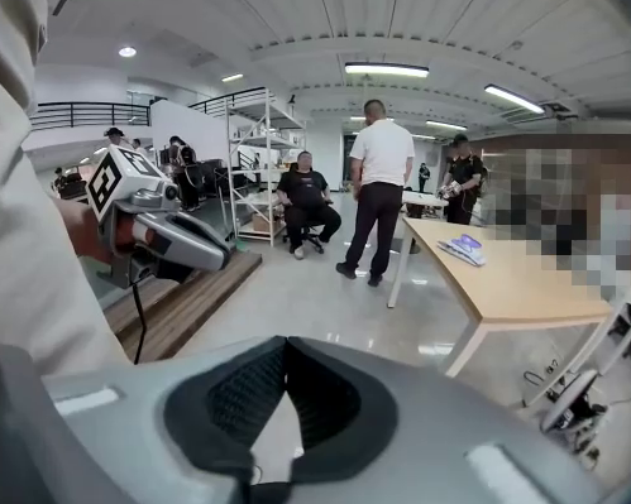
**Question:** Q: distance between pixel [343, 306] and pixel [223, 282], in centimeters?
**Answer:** 112.5

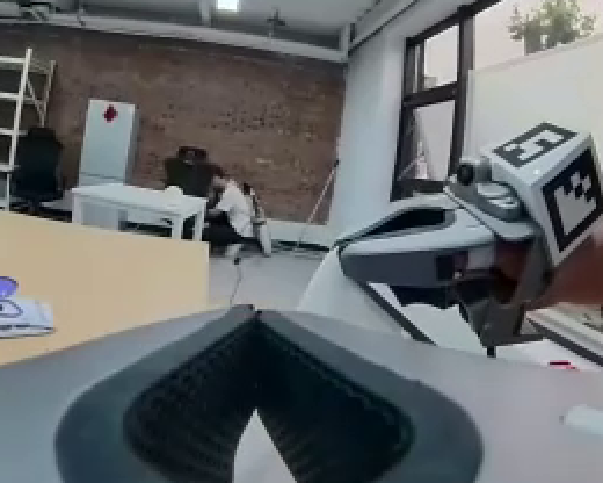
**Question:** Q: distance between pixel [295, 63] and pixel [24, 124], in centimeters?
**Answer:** 379.5

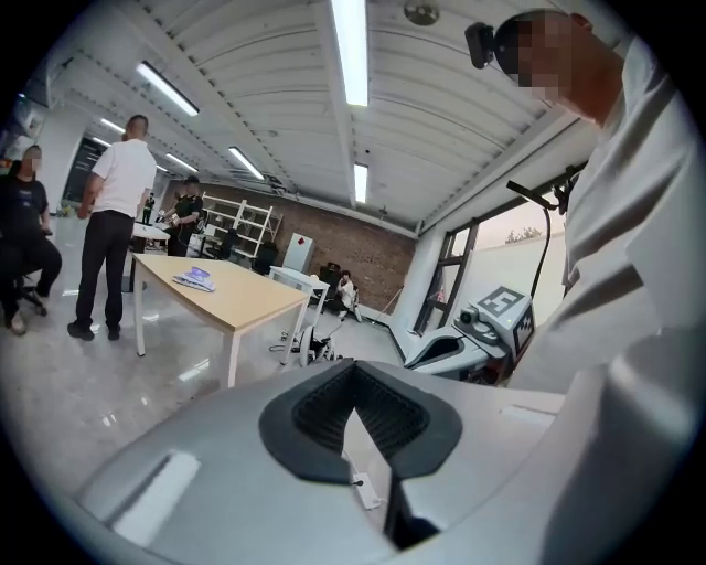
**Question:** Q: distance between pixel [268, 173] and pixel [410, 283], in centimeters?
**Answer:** 470.1

